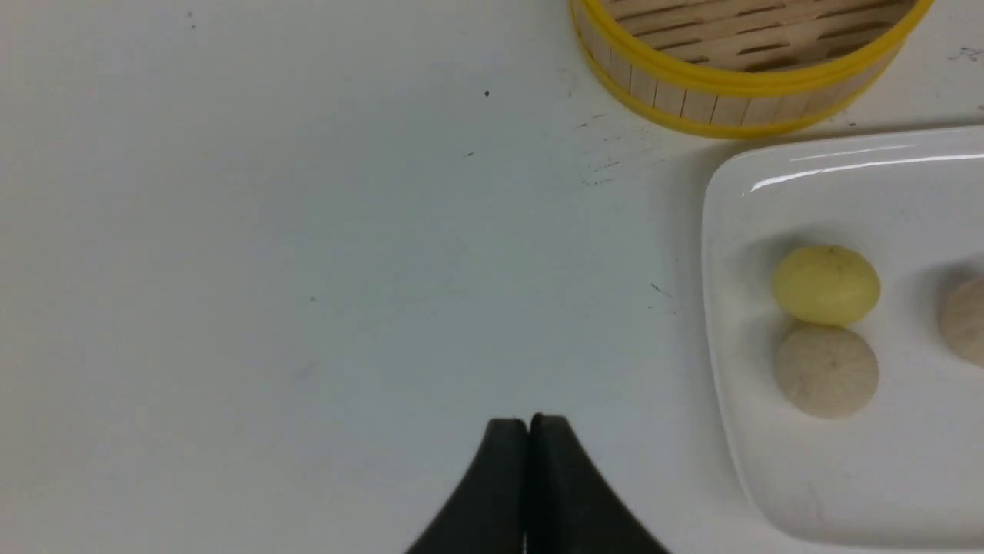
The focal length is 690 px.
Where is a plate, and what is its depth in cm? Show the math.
Pixel: (865, 479)
Opposite edges: (709, 337), (940, 337)
Span in pixels = 940 - 709 = 231 px
Real span ≈ 12.6 cm
Depth = focal length · real span / span in pixels = 690 · 12.6 / 231 = 37.6 cm
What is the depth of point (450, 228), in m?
0.459
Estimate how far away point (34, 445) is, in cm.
46.0
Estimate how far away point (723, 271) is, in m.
0.419
